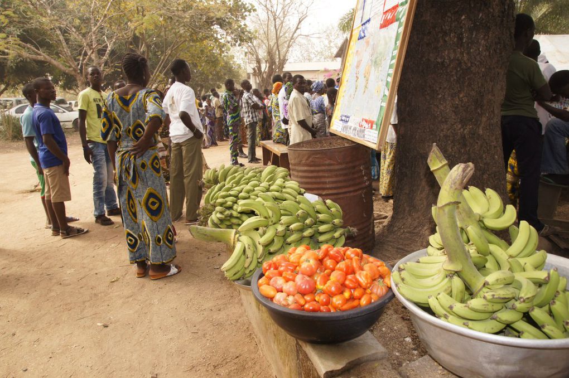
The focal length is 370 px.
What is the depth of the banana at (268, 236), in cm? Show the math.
Edge pixels: (274, 225), (260, 245)
True span: about 15.7 cm
Apparent span = sqrt((274 - 260)^2 + (245 - 225)^2) = 24 px
Depth = focal length * true span / apparent span = 370 * 15.7 / 24 = 242.0 cm
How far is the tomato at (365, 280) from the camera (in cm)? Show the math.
Edge pixels: (360, 270), (368, 287)
True span: about 9.0 cm
Apparent span = sqrt((368 - 360)^2 + (287 - 270)^2) = 19 px
Depth = focal length * true span / apparent span = 370 * 9.0 / 19 = 175.3 cm
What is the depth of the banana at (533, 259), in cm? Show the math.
Edge pixels: (520, 262), (547, 253)
True span: about 12.0 cm
Apparent span = sqrt((547 - 520)^2 + (262 - 253)^2) = 28 px
Depth = focal length * true span / apparent span = 370 * 12.0 / 28 = 158.6 cm
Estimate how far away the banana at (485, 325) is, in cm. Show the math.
Edge pixels: (464, 322), (504, 328)
True span: about 13.9 cm
Apparent span = sqrt((504 - 464)^2 + (328 - 322)^2) = 40 px
Depth = focal length * true span / apparent span = 370 * 13.9 / 40 = 128.6 cm
